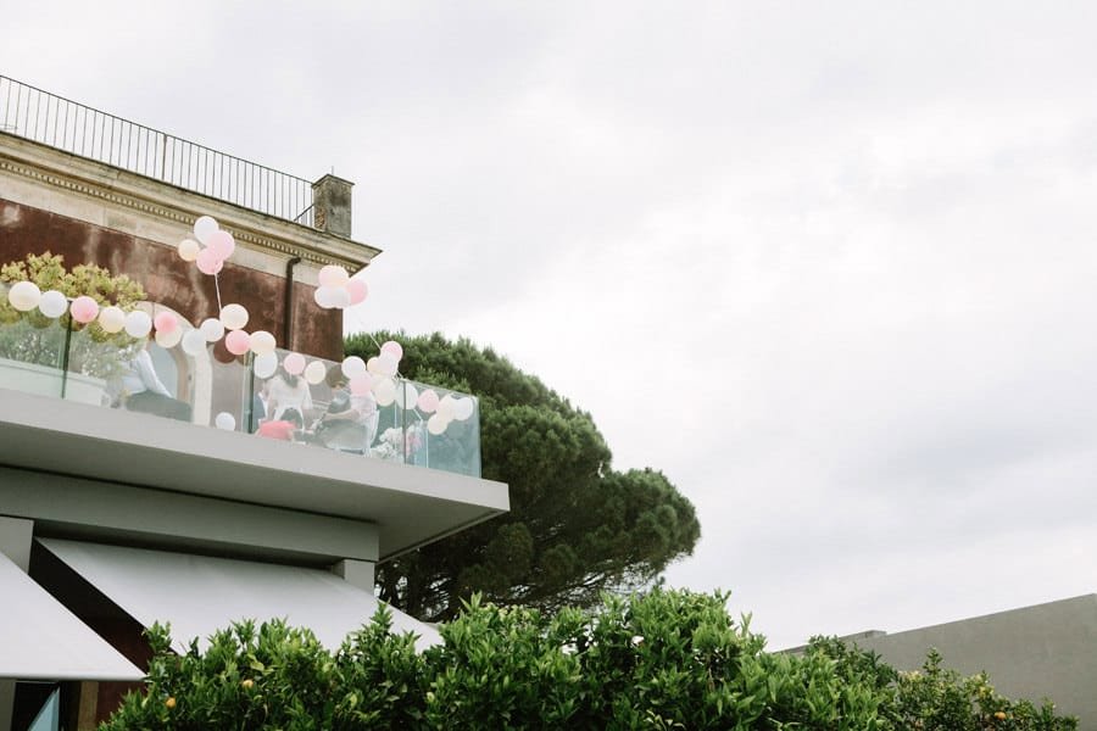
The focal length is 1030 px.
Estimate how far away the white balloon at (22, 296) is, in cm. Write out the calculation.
Edges: (7, 295), (41, 295)
Real span ≈ 32.0 cm
Apparent span = 41 − 7 = 34 px
Depth = focal length × real span / apparent span = 1030 × 32.0 / 34 = 969.4 cm
